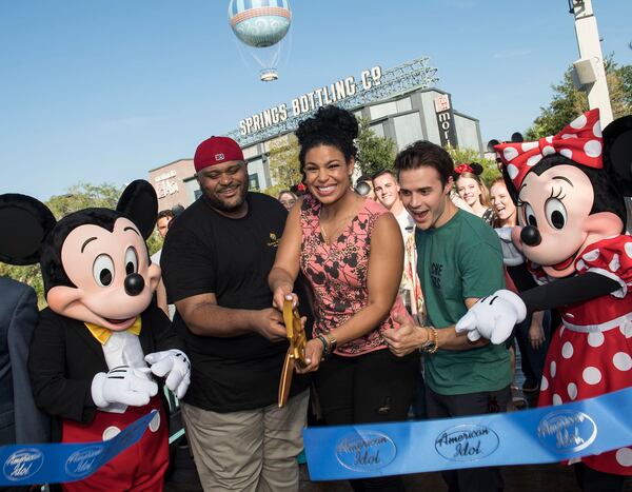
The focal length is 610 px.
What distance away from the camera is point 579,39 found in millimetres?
7957

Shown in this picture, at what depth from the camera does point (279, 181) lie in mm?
40688

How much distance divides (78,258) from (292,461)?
133cm

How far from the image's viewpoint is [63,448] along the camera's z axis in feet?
8.10

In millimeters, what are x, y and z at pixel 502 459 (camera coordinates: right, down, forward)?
(642, 734, 2100)

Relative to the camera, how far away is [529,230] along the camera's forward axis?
2.52 m

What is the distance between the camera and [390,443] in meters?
2.15

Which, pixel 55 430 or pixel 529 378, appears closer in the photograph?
pixel 55 430

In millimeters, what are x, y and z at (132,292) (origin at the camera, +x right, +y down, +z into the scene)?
(-792, 200, 2637)

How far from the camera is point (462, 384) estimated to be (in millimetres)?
2551

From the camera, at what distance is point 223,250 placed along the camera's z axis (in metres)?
2.61

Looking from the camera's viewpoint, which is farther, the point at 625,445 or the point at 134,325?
the point at 134,325

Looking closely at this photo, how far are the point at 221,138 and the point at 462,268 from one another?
3.93 feet

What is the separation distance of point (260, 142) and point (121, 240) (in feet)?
174

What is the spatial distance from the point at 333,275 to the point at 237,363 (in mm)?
583

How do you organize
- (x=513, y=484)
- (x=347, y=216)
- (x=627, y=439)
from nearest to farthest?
(x=627, y=439)
(x=347, y=216)
(x=513, y=484)

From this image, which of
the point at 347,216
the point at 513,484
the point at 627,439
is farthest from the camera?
the point at 513,484

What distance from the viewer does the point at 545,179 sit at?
2.59 metres

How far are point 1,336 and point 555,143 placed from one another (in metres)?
2.48

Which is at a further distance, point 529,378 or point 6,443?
point 529,378

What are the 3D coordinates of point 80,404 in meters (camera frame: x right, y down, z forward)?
(-0.95, 0.64, 2.47)

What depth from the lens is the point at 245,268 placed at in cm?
265

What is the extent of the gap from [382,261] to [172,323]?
48.2 inches
